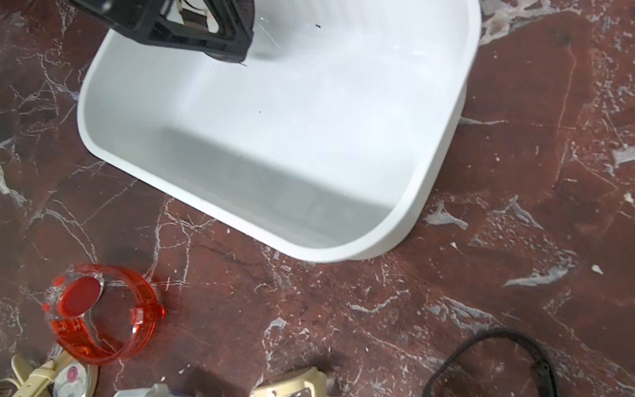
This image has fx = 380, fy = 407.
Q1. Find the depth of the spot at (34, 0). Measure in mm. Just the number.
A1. 487

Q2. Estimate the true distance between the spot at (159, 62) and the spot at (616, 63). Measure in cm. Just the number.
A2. 31.2

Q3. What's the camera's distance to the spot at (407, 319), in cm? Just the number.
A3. 21.5

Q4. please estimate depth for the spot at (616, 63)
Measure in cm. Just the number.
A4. 20.6

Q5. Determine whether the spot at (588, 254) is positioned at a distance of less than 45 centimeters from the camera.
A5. yes

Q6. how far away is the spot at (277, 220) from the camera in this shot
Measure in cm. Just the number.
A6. 26.7

